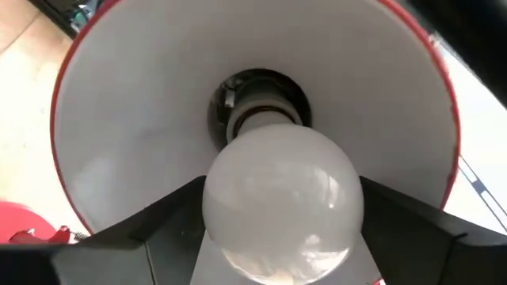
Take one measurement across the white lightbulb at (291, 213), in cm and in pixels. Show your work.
Actual size ~ 5.2 cm
Edges: (232, 141), (335, 267)
Apparent size = sqrt((335 - 232)**2 + (267 - 141)**2) = 163 px
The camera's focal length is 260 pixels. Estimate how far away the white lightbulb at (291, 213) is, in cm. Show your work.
Depth = focal length * actual size / apparent size = 260 * 5.2 / 163 = 8.3 cm
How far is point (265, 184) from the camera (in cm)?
7.6
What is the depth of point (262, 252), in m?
0.08
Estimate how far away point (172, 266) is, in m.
0.07
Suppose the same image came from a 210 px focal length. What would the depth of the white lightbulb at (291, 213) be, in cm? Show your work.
Depth = focal length * actual size / apparent size = 210 * 5.2 / 163 = 6.7 cm
